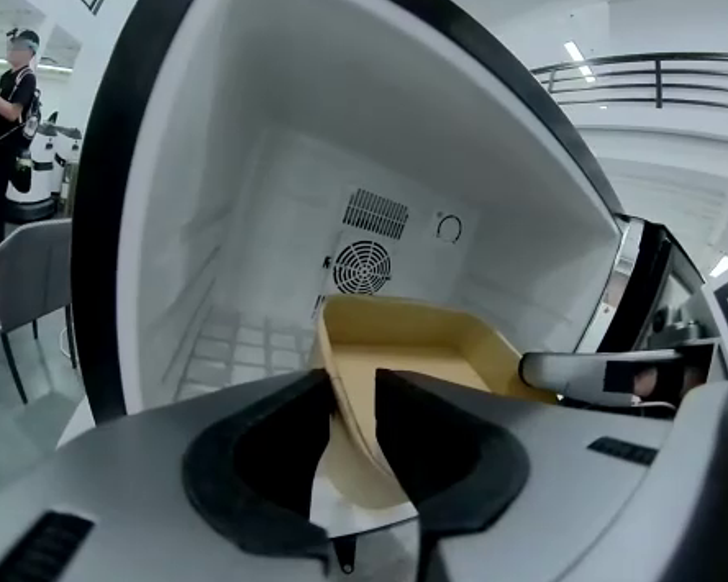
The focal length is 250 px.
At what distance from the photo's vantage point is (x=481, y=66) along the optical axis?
2.98 inches

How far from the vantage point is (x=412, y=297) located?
1.261ft

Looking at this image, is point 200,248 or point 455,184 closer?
point 200,248

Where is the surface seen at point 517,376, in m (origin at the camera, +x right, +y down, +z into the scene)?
(0.113, 0.066, 0.170)

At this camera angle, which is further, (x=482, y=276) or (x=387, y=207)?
(x=482, y=276)

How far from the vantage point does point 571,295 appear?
24.0 centimetres

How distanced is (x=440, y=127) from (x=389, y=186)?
0.159 metres

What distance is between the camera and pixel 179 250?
0.100m

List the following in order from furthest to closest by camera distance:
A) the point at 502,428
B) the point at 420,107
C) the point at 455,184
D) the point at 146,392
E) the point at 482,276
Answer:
the point at 482,276 > the point at 455,184 > the point at 420,107 > the point at 146,392 > the point at 502,428

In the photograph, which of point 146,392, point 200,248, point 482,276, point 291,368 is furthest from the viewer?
point 482,276

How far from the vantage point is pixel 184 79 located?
0.157 feet

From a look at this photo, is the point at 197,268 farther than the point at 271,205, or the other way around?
the point at 271,205

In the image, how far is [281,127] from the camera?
21.7 centimetres

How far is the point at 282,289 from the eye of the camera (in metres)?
0.305

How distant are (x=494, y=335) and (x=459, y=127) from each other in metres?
0.151

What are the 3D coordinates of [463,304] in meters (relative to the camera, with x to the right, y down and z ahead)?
(0.156, 0.023, 0.383)

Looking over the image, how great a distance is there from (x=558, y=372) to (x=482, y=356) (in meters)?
0.055

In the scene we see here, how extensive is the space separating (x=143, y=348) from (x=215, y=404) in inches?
1.96

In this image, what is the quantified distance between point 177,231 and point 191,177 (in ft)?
0.082

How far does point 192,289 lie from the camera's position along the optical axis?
0.149 m

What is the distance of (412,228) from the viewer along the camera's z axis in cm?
33.5

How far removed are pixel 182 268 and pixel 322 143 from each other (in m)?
0.208

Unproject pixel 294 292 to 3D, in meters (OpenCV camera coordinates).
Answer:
(-0.089, 0.003, 0.313)
